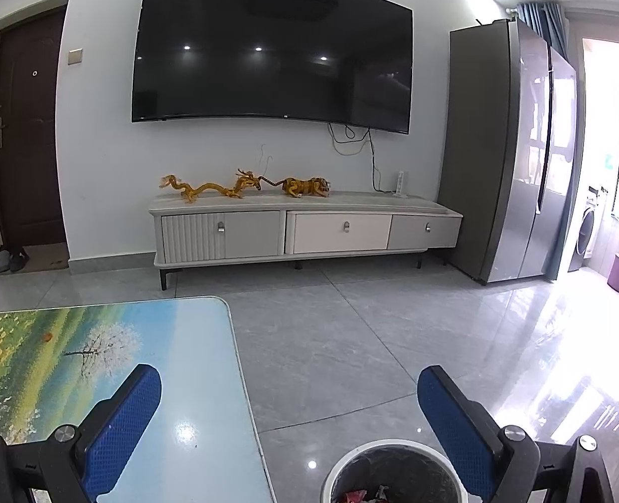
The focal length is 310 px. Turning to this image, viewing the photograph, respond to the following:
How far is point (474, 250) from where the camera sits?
1804mm

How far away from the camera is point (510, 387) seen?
0.928m

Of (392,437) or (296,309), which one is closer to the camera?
(392,437)

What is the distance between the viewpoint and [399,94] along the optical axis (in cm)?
165.2

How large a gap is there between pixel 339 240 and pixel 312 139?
0.591m

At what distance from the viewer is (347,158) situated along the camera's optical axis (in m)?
1.779

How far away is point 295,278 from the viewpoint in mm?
1623

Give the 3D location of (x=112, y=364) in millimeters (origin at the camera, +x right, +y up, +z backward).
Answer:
(-252, -141, -317)

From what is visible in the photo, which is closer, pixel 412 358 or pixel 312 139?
pixel 412 358

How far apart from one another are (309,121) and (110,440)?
5.714 ft

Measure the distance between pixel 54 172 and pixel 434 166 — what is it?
2771 millimetres

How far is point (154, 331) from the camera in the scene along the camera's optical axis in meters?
0.393

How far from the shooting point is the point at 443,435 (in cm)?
8.0

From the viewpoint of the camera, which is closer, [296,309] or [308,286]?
[296,309]

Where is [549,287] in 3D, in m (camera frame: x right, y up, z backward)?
(1.894, -0.224, -1.873)

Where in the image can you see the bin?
(395,502)

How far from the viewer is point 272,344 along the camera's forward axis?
110.4cm

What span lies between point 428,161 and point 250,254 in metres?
1.385
